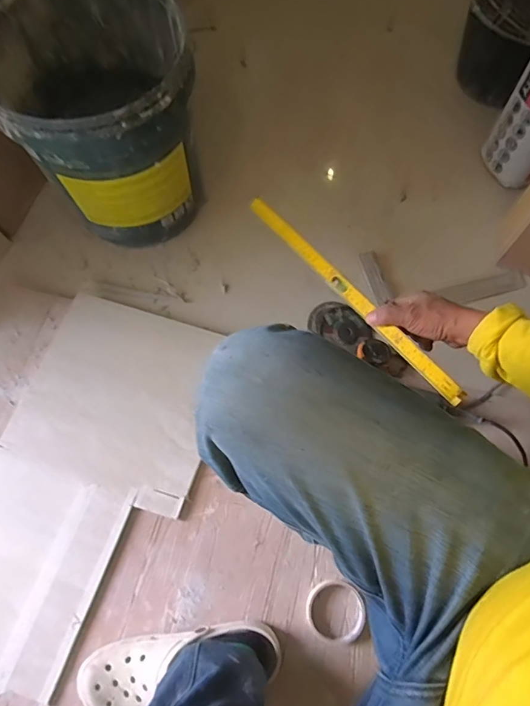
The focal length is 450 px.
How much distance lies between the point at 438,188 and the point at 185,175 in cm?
53.0

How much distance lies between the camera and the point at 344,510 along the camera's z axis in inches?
12.27

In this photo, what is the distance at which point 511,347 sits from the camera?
47.2 cm

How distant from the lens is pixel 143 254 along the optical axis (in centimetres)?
92.4

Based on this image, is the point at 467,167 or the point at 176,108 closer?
the point at 176,108

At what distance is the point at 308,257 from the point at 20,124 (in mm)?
420

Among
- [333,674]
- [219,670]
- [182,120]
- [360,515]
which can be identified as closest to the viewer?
[360,515]

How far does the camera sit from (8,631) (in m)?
0.659

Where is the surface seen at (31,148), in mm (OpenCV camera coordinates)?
(-333, -294, 681)

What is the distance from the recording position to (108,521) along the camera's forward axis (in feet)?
2.346

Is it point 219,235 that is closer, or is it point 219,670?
point 219,670

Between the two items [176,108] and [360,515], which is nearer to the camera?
[360,515]

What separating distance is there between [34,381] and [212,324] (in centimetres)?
32.4

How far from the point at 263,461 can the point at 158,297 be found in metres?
0.628

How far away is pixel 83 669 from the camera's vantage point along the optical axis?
0.604 m

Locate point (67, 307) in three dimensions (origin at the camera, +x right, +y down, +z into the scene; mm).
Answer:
(-363, -82, 858)

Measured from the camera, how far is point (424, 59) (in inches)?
41.90

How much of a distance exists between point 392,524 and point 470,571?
7.3cm

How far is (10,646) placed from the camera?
653mm

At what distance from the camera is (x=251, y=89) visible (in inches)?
45.86

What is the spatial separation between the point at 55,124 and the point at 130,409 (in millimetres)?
426

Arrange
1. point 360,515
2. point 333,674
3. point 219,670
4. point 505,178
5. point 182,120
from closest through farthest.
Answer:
1. point 360,515
2. point 219,670
3. point 333,674
4. point 182,120
5. point 505,178

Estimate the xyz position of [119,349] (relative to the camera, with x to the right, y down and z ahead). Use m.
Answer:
(-0.255, -0.004, 0.813)
